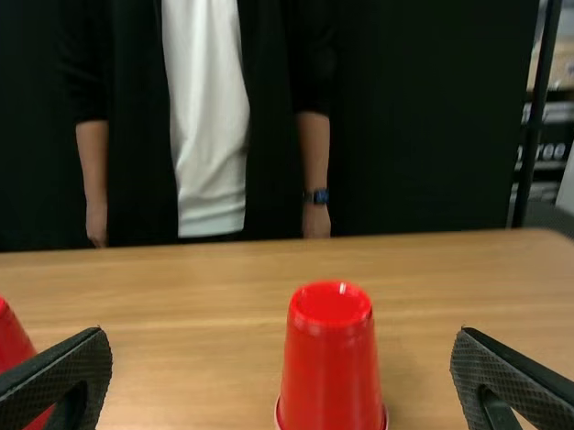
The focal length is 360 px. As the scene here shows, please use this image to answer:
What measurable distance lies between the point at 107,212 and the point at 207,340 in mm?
415

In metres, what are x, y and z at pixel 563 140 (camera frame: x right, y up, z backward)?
(1.447, 0.389, -1.878)

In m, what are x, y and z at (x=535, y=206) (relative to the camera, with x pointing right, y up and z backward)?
(1.235, 0.041, -1.775)

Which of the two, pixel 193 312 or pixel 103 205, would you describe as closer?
pixel 193 312

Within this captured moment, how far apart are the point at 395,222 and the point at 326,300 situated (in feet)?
2.299

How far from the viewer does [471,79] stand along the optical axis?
848 mm

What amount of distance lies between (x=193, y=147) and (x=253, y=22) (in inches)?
9.29

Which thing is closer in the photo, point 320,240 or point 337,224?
point 320,240

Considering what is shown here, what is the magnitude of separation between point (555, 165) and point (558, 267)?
1.775 meters

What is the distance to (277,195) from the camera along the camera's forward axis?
2.281 ft

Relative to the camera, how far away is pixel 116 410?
0.320 meters

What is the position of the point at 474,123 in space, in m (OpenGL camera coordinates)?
(0.460, 0.225, -0.878)

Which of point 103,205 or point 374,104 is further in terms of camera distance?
point 374,104

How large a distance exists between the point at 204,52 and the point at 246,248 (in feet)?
1.114

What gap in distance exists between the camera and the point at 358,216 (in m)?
0.904

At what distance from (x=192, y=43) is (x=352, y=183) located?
47.8cm

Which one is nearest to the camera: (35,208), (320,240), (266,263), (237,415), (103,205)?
(237,415)

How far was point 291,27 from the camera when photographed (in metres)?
0.650

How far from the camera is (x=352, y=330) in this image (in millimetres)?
249

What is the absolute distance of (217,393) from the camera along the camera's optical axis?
33.3cm

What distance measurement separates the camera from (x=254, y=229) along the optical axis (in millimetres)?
709

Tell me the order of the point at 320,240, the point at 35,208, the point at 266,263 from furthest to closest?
the point at 35,208, the point at 320,240, the point at 266,263

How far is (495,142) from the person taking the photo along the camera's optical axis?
35.64 inches
